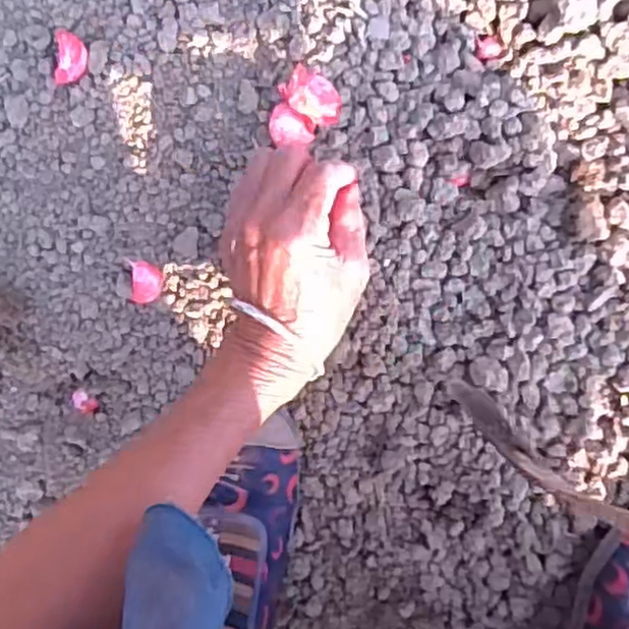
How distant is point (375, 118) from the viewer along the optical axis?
0.45 m

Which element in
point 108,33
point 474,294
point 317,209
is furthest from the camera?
point 474,294

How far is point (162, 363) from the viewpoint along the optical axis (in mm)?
469

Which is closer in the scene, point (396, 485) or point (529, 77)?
point (529, 77)

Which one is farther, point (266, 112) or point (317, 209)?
point (266, 112)

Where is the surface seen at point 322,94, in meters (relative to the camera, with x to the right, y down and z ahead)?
(0.004, -0.133, 0.424)

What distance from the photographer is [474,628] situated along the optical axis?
51.9cm

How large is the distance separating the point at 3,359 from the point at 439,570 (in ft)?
1.06

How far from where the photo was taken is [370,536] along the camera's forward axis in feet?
1.64

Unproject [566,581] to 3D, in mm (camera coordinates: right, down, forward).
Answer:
(166, 176, 514)

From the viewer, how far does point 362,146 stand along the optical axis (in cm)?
45.2

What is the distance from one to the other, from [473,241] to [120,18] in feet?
0.87

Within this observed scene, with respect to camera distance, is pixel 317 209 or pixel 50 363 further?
pixel 50 363

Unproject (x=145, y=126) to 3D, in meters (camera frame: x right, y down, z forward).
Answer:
(-0.109, -0.121, 0.443)

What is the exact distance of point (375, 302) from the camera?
468 mm

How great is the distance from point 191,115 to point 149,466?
0.736 feet

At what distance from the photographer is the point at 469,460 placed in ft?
1.57

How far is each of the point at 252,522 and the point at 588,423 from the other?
0.22m

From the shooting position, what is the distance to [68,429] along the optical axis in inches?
18.84

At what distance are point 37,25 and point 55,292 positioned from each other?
172mm

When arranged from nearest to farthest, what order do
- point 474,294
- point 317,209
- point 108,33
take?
1. point 317,209
2. point 108,33
3. point 474,294

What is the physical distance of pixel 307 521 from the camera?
0.50m

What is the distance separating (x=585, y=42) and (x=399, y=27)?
0.365 feet
